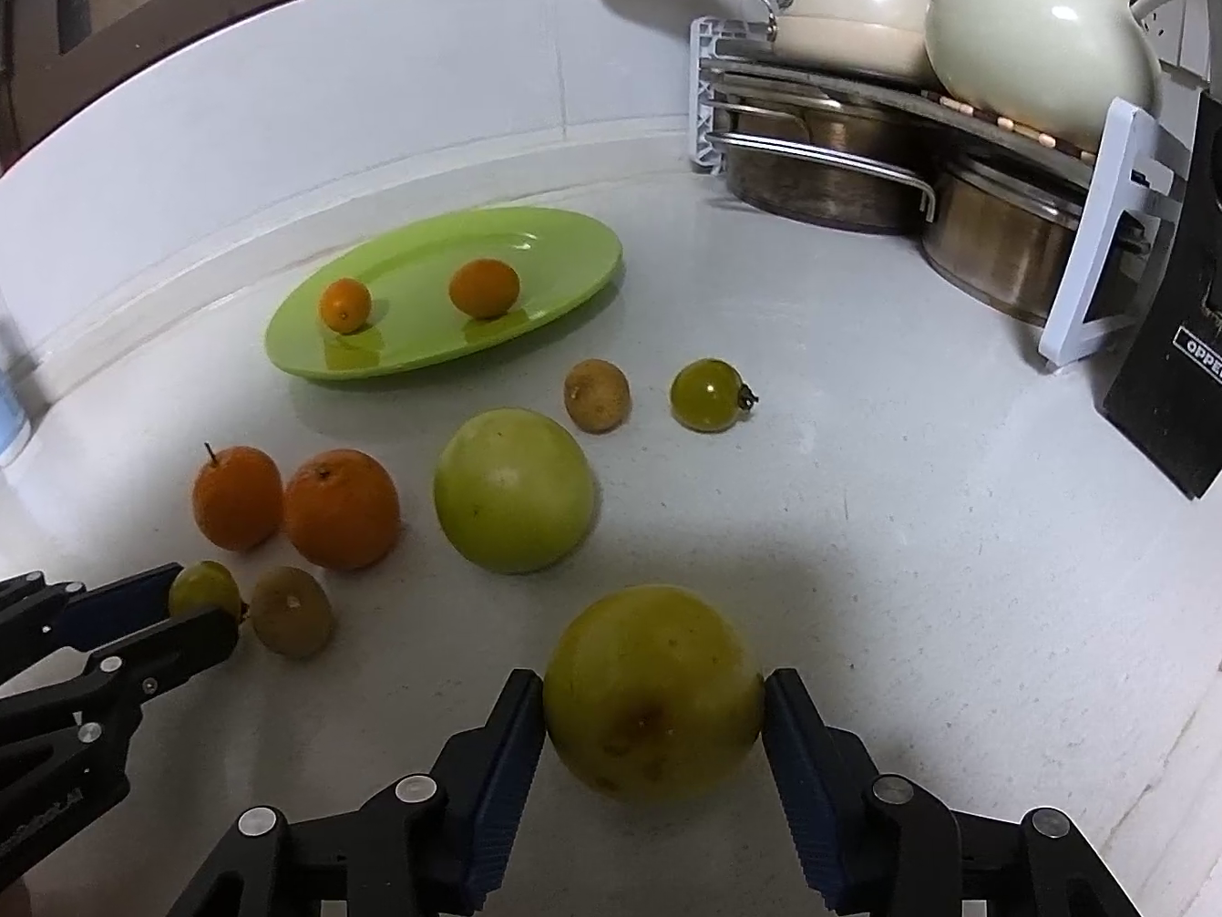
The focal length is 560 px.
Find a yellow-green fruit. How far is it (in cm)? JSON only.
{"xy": [652, 686], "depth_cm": 9.7}
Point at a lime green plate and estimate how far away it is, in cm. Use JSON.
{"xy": [566, 254], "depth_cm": 30.7}
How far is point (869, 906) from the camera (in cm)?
6.2
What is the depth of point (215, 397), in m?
0.254
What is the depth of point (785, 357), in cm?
25.2
